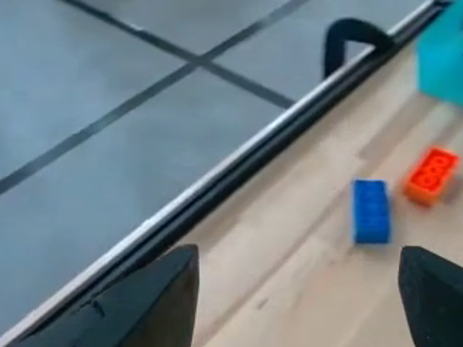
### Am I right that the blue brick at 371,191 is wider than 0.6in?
yep

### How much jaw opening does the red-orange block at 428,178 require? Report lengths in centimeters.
about 3.4cm

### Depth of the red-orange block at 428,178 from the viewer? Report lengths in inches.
about 17.7in

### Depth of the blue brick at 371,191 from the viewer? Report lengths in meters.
about 0.444m

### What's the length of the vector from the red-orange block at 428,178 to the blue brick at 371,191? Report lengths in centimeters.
about 5.9cm

